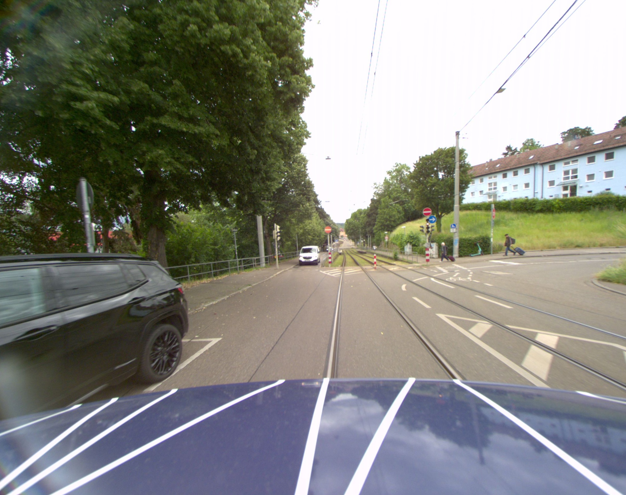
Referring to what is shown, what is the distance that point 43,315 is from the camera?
2.25 metres

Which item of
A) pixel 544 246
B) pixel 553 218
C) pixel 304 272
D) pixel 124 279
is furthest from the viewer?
pixel 553 218

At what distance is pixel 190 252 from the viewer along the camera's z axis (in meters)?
13.8

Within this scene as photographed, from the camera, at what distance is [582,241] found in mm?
19080

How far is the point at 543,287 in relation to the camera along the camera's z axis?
27.6 feet

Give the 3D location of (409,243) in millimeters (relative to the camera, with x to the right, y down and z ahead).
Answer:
(12955, -526, 33460)

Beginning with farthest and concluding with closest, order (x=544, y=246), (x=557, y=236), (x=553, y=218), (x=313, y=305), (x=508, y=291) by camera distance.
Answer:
1. (x=553, y=218)
2. (x=557, y=236)
3. (x=544, y=246)
4. (x=508, y=291)
5. (x=313, y=305)

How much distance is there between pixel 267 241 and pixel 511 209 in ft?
132

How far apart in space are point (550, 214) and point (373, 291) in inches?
1470

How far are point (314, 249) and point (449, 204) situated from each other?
74.9 feet

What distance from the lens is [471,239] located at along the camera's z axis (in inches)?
829

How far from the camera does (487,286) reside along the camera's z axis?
30.1 ft

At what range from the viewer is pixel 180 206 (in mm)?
12619

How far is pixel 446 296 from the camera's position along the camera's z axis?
25.6 ft

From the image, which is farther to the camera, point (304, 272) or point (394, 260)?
point (394, 260)

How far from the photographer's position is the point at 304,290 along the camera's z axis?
10312 mm

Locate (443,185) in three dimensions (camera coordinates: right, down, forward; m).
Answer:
(17.92, -8.45, 34.01)

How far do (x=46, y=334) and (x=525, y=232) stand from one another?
35034mm

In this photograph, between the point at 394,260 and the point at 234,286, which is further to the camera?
the point at 394,260

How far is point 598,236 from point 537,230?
6.14 m

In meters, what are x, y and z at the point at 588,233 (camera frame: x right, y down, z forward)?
(24.25, -1.22, 21.04)

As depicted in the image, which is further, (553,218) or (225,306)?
(553,218)

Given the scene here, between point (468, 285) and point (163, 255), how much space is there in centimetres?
1206
